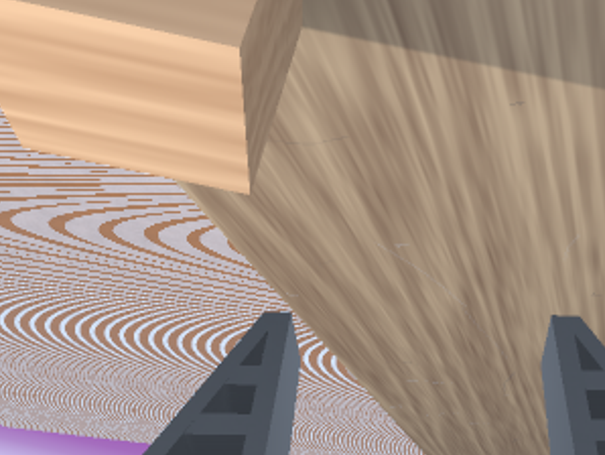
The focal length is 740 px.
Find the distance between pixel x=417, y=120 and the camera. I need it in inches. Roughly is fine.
Its depth is about 6 inches.
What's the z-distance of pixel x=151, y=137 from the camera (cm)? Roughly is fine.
Around 11 centimetres.
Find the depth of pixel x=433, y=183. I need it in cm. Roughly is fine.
Roughly 18 centimetres.
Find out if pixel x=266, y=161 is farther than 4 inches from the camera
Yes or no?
Yes.
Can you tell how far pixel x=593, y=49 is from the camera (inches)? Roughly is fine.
5 inches, roughly.
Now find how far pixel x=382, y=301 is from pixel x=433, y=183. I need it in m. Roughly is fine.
Best guess: 0.08 metres.
